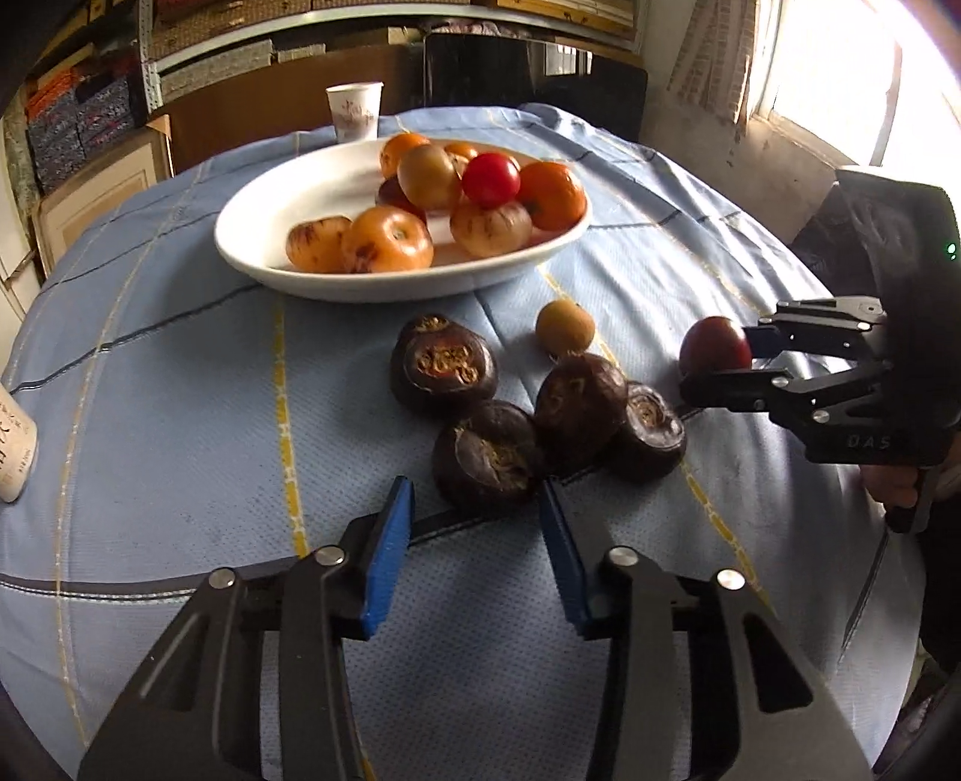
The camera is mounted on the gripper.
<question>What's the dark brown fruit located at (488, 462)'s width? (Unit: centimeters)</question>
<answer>Something like 3.7 cm.</answer>
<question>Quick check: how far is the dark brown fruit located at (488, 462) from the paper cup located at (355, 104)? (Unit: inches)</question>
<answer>The distance is about 18.1 in.</answer>
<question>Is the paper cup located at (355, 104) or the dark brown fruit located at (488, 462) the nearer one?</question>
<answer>The dark brown fruit is closer.</answer>
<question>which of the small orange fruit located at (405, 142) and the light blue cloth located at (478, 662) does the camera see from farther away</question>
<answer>That would be the small orange fruit.</answer>
